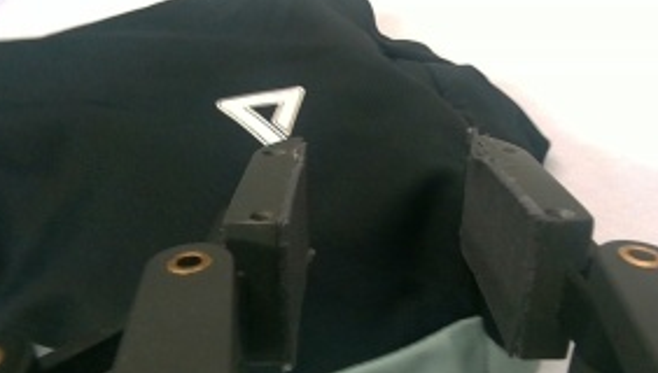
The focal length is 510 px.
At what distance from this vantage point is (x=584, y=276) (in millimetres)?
73

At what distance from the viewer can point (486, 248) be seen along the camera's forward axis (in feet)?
0.304

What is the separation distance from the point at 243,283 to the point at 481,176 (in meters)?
0.050

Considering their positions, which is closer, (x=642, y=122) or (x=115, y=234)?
(x=115, y=234)

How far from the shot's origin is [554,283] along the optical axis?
7.5 centimetres

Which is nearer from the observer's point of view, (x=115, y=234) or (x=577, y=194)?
(x=115, y=234)

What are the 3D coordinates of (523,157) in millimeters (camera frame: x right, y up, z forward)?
(38, 6, 98)

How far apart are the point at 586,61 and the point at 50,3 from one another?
1.206 ft

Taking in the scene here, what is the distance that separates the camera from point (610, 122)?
18.4 cm

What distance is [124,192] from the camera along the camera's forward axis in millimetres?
142

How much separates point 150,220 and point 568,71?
0.166 m

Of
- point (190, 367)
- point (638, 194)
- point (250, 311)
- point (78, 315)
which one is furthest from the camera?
point (638, 194)

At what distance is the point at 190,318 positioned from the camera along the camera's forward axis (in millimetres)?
63

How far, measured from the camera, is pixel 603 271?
2.69 inches

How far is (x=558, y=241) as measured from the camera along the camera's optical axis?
0.244ft

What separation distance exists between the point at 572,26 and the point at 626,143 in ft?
0.196

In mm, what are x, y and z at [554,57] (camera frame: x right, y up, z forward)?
(93, 53, 205)

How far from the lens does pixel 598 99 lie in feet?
0.622

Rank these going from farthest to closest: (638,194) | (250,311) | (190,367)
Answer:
(638,194) > (250,311) > (190,367)

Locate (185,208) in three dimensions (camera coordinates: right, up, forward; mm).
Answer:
(-38, -6, 137)

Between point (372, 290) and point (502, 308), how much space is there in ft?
0.112

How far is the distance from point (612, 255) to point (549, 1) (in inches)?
7.16

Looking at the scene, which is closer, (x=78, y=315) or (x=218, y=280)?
(x=218, y=280)
